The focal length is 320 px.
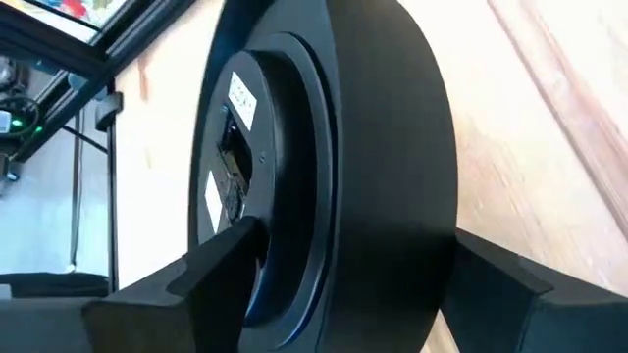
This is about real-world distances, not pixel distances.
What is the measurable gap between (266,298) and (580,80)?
177mm

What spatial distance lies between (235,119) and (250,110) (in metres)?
0.023

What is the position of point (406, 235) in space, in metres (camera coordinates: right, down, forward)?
(0.022, 0.014, 0.073)

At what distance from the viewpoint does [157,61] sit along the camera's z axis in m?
0.373

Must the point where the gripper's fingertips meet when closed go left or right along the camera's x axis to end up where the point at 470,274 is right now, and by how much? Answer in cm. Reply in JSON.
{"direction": "right", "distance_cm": 2.9}

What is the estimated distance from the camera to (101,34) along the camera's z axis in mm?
411

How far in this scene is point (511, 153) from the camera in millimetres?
163

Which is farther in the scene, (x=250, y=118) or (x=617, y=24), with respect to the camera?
(x=617, y=24)

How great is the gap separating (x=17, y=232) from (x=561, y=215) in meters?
3.512

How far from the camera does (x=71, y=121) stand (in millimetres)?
487

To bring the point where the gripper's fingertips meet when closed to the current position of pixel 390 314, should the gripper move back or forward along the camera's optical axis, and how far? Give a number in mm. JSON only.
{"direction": "back", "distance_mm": 34}

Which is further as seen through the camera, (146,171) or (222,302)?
(146,171)

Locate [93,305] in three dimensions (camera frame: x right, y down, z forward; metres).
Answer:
(-0.024, 0.014, 0.035)

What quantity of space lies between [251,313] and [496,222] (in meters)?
0.130

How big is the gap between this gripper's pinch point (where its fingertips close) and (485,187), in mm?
101

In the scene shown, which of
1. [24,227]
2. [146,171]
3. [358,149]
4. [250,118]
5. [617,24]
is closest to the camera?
[358,149]

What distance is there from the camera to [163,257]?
0.297 m

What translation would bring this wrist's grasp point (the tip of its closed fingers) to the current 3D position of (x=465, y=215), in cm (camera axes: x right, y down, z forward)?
(7.3, 0.2, 6.0)

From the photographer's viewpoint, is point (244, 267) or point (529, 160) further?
point (529, 160)

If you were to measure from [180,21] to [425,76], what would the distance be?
364 mm

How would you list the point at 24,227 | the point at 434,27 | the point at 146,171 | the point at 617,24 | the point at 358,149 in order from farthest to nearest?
the point at 24,227
the point at 146,171
the point at 434,27
the point at 617,24
the point at 358,149

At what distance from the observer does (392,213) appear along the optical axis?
0.072 meters

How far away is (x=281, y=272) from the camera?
0.091 meters

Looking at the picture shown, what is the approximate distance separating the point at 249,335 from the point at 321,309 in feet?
0.140

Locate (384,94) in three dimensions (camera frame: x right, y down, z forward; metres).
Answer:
(0.018, -0.019, 0.075)

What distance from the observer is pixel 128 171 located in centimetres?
36.1

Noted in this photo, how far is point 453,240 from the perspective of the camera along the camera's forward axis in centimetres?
8.2
